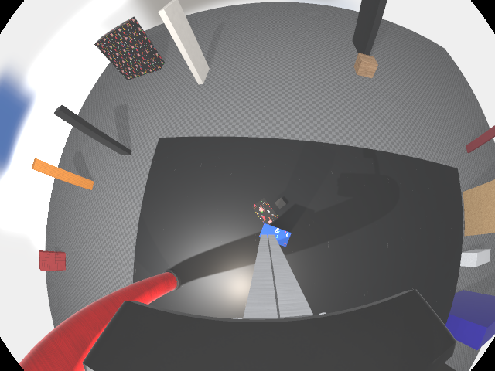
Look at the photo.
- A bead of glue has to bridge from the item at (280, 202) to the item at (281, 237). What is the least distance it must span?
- 64 millimetres
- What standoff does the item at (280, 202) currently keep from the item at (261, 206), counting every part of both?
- 16 millimetres
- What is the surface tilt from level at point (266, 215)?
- 0 degrees
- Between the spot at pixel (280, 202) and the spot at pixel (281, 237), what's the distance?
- 211 millimetres
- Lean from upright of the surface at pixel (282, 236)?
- 90 degrees
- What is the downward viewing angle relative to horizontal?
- 73 degrees
